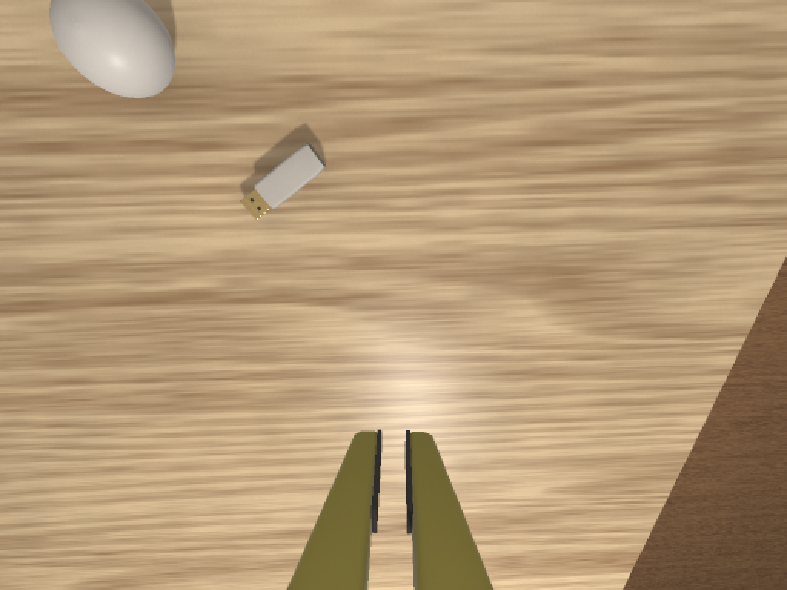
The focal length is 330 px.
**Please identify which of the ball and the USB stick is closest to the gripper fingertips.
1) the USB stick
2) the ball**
1)

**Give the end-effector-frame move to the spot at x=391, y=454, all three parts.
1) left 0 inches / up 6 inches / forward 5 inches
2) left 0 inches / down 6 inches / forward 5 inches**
2)

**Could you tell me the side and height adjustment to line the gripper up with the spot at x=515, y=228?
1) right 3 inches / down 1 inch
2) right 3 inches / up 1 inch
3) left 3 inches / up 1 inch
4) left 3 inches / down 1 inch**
2)

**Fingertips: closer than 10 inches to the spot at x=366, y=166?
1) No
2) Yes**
2)

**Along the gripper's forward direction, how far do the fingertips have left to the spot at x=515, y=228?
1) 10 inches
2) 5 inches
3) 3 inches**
2)

